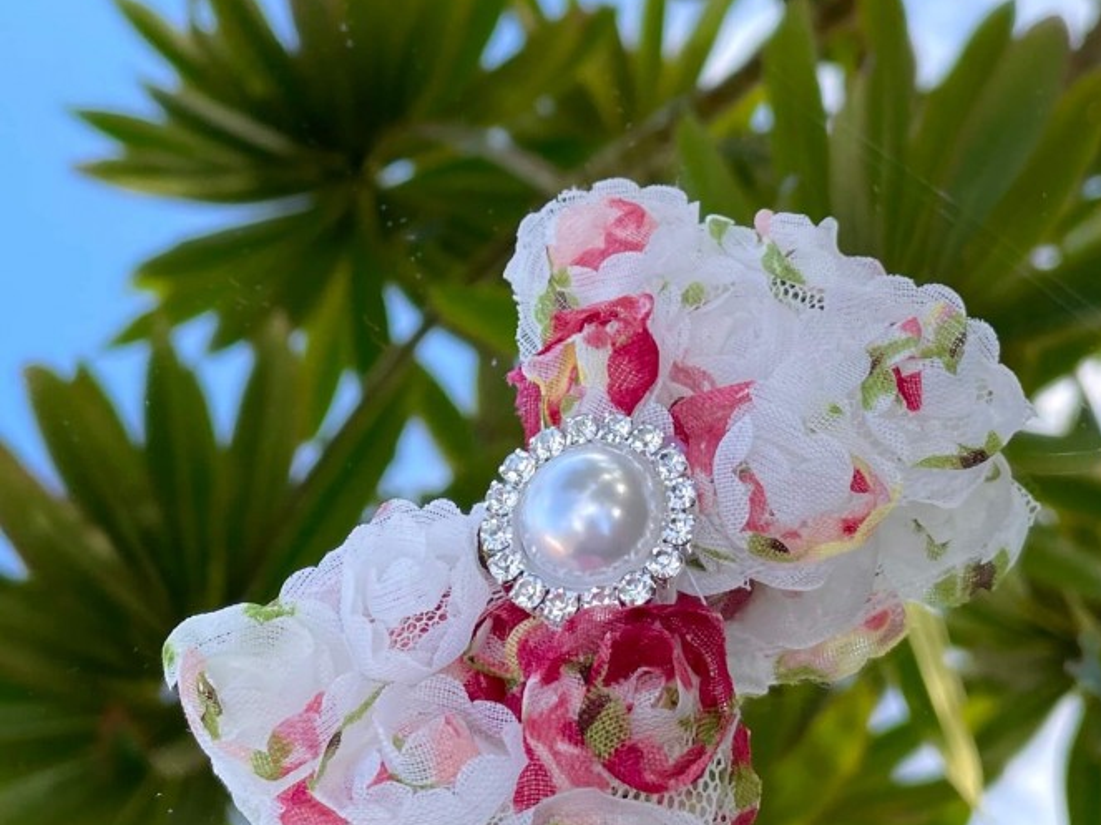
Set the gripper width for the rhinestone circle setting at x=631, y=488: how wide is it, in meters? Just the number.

0.024

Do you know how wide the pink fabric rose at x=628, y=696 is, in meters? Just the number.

0.022

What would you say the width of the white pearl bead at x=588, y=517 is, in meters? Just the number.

0.015

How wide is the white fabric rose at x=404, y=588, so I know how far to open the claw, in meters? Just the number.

0.020

